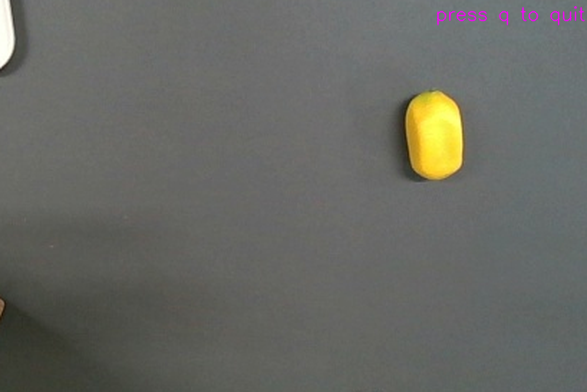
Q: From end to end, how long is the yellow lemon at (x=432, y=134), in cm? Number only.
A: 8.2
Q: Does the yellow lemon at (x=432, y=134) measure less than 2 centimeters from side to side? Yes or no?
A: No.
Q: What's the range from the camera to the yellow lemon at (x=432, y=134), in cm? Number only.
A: 48.7
